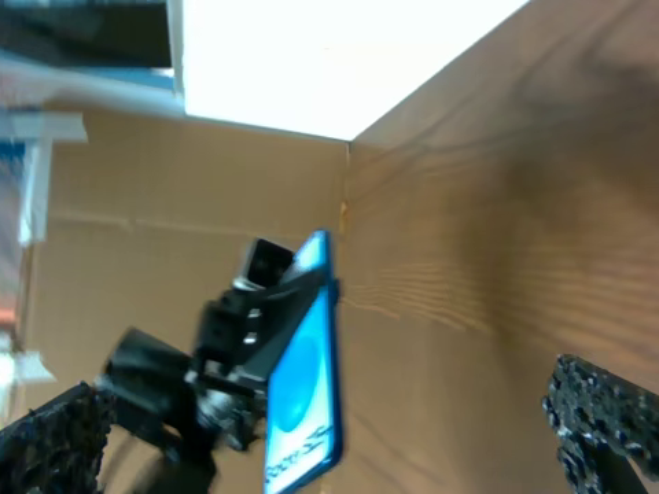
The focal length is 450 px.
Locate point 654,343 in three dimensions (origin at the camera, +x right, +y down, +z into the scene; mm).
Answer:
(223, 67, 316)

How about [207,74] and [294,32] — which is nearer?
[294,32]

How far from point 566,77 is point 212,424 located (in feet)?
1.400

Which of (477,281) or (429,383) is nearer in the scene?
(477,281)

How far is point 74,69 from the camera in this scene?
0.788 m

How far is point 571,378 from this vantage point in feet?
0.288

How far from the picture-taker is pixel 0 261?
736mm

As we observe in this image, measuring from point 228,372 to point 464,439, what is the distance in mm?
327

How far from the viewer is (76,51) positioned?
2.477 ft

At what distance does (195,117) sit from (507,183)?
0.621 metres

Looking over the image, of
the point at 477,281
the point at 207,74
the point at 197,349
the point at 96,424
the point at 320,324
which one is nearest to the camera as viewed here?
the point at 96,424

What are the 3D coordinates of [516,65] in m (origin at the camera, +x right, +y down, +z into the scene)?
(0.196, -0.191, 0.475)

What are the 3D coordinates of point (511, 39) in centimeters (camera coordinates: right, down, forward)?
(19.5, -22.4, 48.5)

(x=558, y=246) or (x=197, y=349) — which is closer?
(x=197, y=349)

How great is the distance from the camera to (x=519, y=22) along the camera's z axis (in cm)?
47.6

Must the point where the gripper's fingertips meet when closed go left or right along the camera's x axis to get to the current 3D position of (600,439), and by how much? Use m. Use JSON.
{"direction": "right", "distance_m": 0.054}

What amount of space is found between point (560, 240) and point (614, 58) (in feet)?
0.501

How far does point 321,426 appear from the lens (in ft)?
0.701

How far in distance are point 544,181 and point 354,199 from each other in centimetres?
50.6

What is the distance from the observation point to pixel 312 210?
0.937 metres

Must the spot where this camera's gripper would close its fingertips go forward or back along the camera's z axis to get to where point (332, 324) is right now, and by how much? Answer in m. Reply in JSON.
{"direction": "forward", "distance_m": 0.155}

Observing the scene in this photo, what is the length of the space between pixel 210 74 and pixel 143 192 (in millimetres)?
262

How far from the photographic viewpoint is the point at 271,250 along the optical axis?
1.214 feet

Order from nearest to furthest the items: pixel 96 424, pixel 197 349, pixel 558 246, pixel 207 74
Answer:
pixel 96 424, pixel 197 349, pixel 558 246, pixel 207 74

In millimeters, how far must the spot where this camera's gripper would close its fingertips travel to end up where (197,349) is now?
226

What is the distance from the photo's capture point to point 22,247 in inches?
29.40

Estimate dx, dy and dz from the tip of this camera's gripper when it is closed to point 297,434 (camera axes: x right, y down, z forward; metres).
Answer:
(-0.012, 0.063, 0.137)
